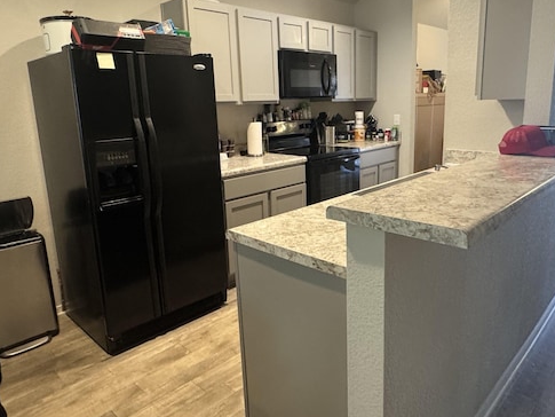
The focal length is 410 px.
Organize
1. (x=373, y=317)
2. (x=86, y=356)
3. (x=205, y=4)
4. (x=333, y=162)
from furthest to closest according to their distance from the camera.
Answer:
(x=333, y=162)
(x=205, y=4)
(x=86, y=356)
(x=373, y=317)

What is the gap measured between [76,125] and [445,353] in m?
2.00

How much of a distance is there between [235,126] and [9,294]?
2.10 m

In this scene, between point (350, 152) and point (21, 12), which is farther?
point (350, 152)

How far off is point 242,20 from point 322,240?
247 cm

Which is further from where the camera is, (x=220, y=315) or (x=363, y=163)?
(x=363, y=163)

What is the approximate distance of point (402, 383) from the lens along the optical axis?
45.5 inches

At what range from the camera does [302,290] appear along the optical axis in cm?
136

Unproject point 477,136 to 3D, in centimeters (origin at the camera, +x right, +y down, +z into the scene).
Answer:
(132, -47, 261)

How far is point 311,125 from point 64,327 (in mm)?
2822

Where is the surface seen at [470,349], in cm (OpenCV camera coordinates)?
(74, 54, 156)

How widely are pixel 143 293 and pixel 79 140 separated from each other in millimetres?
942

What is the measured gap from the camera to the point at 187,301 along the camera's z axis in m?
2.72

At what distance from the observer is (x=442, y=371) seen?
137cm

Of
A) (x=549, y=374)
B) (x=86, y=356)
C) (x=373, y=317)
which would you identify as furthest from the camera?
(x=86, y=356)

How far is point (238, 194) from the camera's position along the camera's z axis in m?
2.99

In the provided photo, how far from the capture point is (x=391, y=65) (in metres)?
4.42

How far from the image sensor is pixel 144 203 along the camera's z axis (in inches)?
94.1

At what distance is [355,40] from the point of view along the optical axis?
4.26 meters

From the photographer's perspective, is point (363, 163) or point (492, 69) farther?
point (363, 163)

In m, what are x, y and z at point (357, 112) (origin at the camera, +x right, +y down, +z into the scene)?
(0.91, -1.09, 4.59)

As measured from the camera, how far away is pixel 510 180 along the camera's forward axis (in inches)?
49.9

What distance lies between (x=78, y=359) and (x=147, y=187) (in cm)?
105
